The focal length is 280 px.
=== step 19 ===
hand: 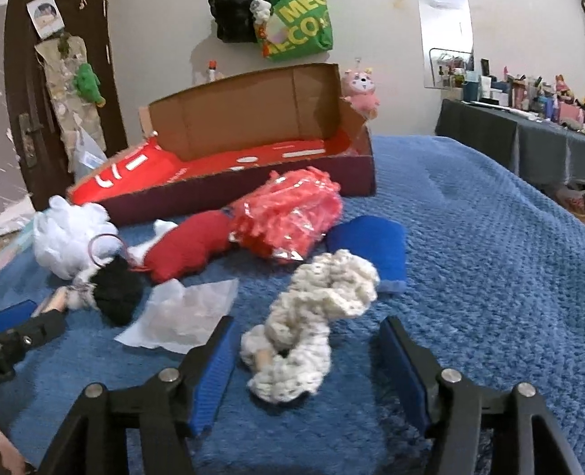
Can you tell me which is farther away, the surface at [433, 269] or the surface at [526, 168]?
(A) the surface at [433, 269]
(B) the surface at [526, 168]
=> (B) the surface at [526, 168]
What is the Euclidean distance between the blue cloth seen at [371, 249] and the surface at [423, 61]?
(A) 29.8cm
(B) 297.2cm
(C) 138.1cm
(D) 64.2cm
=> (C) 138.1cm
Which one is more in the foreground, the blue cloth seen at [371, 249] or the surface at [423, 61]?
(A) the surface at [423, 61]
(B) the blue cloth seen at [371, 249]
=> (B) the blue cloth seen at [371, 249]
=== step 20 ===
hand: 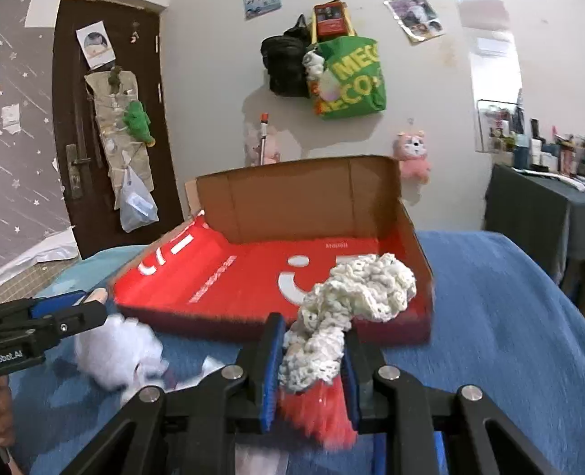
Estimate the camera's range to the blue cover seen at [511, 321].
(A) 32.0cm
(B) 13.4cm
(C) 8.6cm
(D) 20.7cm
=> (D) 20.7cm
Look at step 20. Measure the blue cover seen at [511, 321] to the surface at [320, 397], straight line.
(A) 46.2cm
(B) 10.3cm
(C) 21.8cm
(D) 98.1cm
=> (C) 21.8cm
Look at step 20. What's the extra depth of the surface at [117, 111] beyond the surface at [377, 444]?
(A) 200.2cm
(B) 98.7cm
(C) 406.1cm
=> (B) 98.7cm
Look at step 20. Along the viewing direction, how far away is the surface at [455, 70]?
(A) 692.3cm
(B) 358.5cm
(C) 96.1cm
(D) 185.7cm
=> (C) 96.1cm
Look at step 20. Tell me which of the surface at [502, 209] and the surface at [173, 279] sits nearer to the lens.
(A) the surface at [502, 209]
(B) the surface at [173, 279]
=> (B) the surface at [173, 279]
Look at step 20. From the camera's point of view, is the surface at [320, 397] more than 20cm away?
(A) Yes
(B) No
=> (B) No
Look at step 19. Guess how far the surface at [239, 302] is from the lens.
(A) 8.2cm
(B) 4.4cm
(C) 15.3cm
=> (C) 15.3cm
